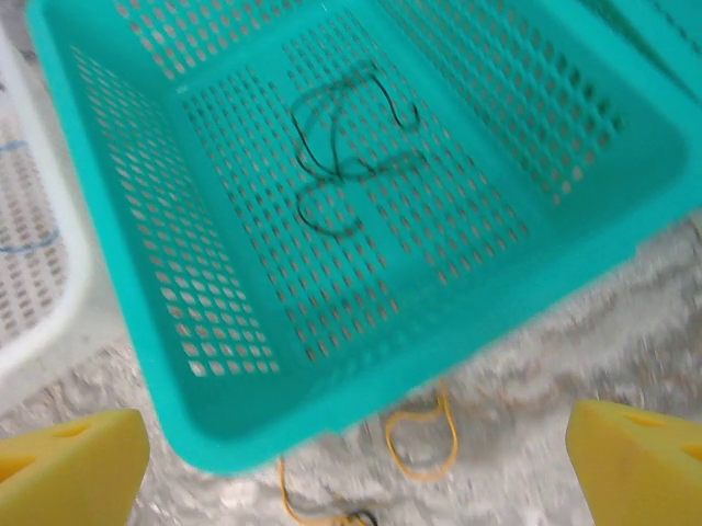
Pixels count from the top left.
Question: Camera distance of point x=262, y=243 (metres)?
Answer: approx. 0.309 m

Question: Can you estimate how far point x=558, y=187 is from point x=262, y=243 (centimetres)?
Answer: approx. 19.9 cm

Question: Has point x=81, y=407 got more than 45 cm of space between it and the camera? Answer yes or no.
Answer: no

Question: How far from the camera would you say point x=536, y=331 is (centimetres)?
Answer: approx. 26.0 cm

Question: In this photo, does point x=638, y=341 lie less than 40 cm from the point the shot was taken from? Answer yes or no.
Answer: yes

